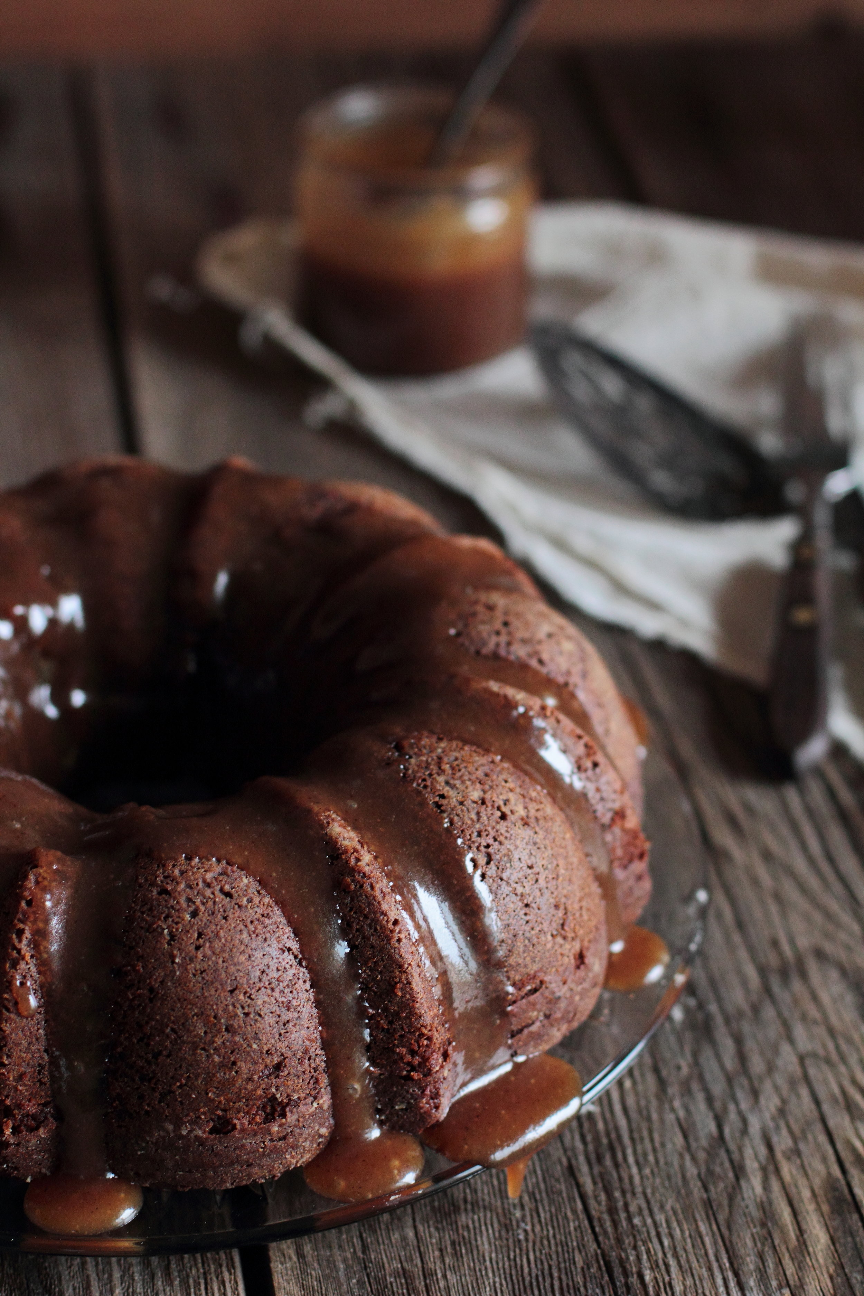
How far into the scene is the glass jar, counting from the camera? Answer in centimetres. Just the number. 64.4
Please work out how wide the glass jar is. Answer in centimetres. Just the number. 7.2
